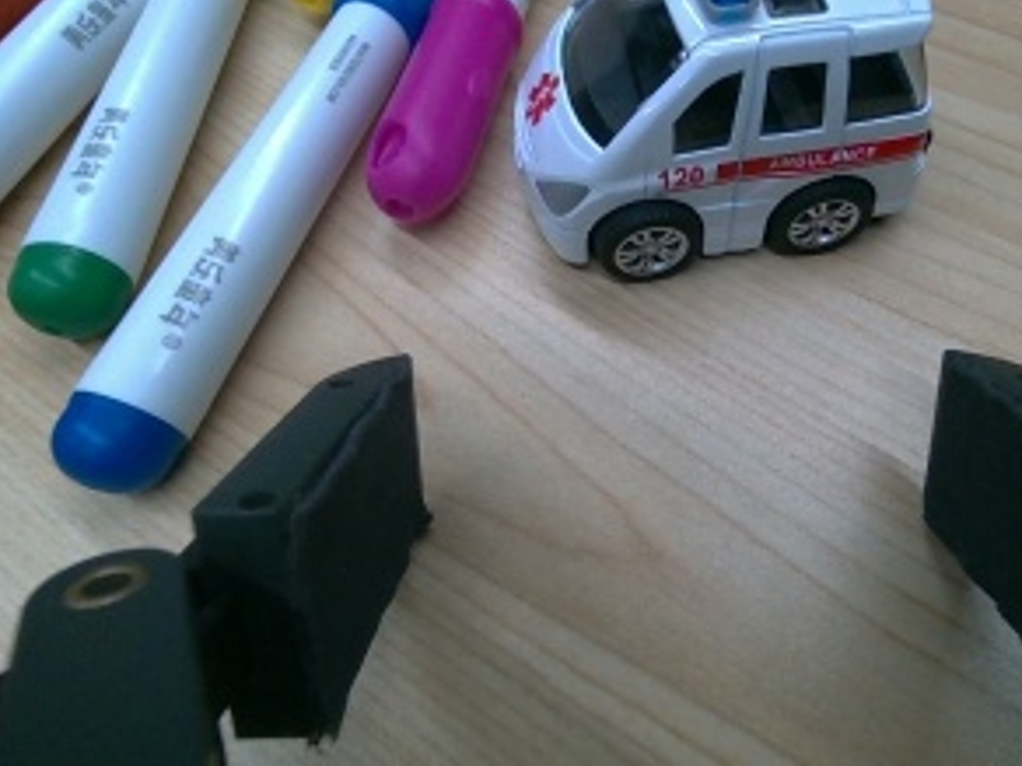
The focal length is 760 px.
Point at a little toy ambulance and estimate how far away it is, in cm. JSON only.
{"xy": [722, 106], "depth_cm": 10.3}
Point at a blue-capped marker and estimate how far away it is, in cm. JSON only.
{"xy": [155, 372], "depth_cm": 10.0}
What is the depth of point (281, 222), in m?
0.116
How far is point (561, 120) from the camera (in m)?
0.111
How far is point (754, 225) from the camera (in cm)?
12.0
